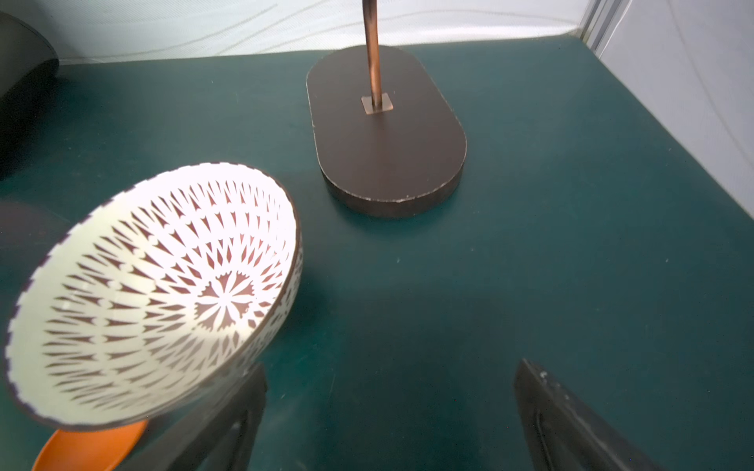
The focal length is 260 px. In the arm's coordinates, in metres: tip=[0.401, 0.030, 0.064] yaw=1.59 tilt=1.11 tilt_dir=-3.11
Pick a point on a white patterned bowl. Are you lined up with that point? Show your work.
White patterned bowl: pixel (154, 294)
Going straight down, the gripper lands at: (387, 402)
Error right in the image ≈ -0.129 m
Error up in the image ≈ 0.044 m
Image right, in the arm's axes = (cos(yaw), sin(yaw)) = (cos(1.59), sin(1.59)) = (-0.019, 1.000)
Image up, in the arm's axes = (-sin(yaw), cos(yaw)) = (-1.000, -0.019)
Move = error right * image right + error up * image up = -0.129 * (-0.019, 1.000) + 0.044 * (-1.000, -0.019) = (-0.042, -0.130) m
New position = tip + move = (0.401, 0.030) + (-0.042, -0.130) = (0.359, -0.100) m
Distance to move = sqrt((-0.042)^2 + (-0.130)^2) = 0.137 m
Lined up (within 0.02 m)? 0.137 >= 0.02, so no
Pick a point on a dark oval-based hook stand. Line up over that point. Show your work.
Dark oval-based hook stand: pixel (388, 143)
Going straight down, the gripper lands at: (387, 402)
Error right in the image ≈ 0.002 m
Error up in the image ≈ 0.182 m
Image right, in the arm's axes = (cos(yaw), sin(yaw)) = (cos(1.59), sin(1.59)) = (-0.019, 1.000)
Image up, in the arm's axes = (-sin(yaw), cos(yaw)) = (-1.000, -0.019)
Move = error right * image right + error up * image up = 0.002 * (-0.019, 1.000) + 0.182 * (-1.000, -0.019) = (-0.182, -0.001) m
New position = tip + move = (0.401, 0.030) + (-0.182, -0.001) = (0.219, 0.029) m
Distance to move = sqrt((-0.182)^2 + (-0.001)^2) = 0.182 m
Lined up already (within 0.02 m)? 0.182 >= 0.02, so no
